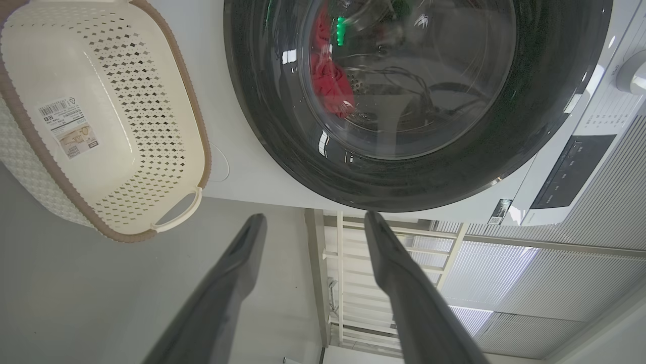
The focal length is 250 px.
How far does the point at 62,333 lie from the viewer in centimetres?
35.1

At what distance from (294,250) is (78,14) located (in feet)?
4.422

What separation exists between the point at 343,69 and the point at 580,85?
13.19 inches

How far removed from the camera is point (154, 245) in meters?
0.517

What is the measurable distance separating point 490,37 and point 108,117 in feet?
1.973

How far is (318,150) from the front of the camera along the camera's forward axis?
432 mm

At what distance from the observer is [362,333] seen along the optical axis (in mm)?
2619

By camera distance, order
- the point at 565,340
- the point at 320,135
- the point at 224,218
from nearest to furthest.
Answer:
the point at 320,135 → the point at 224,218 → the point at 565,340

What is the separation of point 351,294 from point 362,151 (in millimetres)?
2105

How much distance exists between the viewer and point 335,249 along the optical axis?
6.479 feet

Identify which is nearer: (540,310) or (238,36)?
(238,36)

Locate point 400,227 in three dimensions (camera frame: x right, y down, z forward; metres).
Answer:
(0.539, 0.228, 1.730)

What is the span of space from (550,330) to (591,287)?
649 millimetres

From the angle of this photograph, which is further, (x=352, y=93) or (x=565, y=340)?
(x=565, y=340)

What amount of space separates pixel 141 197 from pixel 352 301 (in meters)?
2.251

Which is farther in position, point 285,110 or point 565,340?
point 565,340

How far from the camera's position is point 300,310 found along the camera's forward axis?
1.700 metres

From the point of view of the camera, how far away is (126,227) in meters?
0.333

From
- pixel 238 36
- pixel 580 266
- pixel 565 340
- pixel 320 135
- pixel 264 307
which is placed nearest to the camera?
pixel 238 36

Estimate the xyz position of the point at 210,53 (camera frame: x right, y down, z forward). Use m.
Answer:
(-0.184, -0.227, 0.387)

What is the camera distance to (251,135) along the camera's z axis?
0.467m

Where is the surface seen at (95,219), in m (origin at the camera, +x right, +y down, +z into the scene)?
(-0.259, 0.027, 0.266)

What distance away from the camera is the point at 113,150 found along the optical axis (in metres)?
0.410
